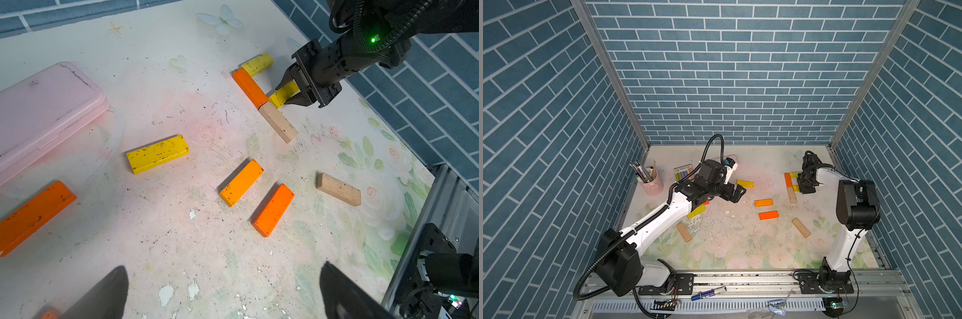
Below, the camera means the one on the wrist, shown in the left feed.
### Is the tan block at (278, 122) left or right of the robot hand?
right

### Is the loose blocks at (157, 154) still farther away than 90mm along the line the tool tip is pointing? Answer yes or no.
yes

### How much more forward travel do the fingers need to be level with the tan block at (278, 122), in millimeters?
around 308mm

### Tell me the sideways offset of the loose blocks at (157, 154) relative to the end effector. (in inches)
left 4.0in

